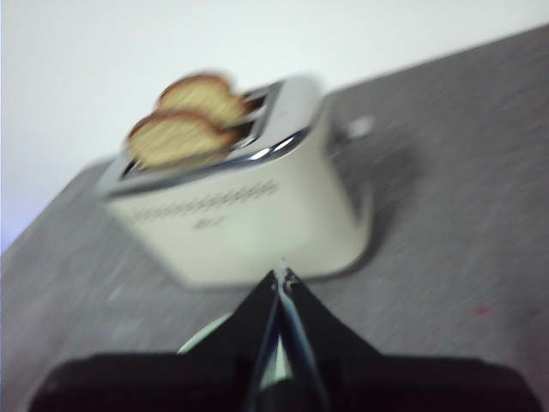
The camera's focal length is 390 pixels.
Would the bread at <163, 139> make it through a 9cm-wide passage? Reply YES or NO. YES
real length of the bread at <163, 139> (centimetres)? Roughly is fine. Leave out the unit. 10
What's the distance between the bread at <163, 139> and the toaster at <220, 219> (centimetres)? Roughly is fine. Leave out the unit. 9
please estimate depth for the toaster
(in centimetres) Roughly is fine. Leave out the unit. 37
